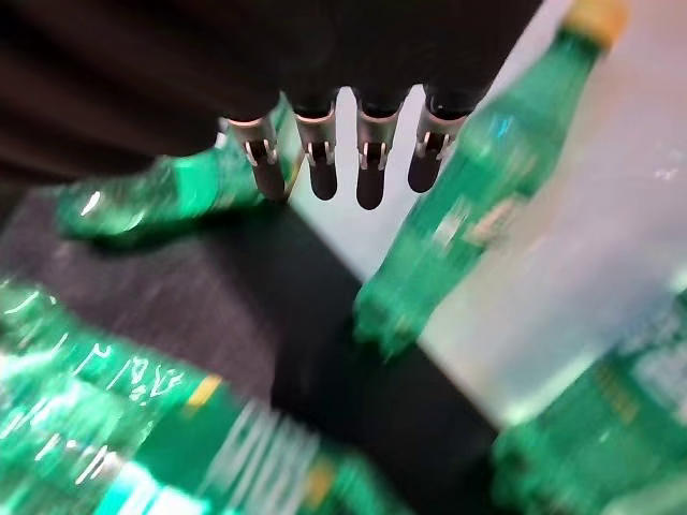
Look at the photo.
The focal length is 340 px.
Seen from the camera, of the surface at (528, 349) and the surface at (519, 188) the further one is the surface at (528, 349).
Measured in 3D, the distance from the surface at (641, 481) to the surface at (519, 188) is 16.5 centimetres.
In camera coordinates, the surface at (37, 113) has a depth of 5.5 centimetres.
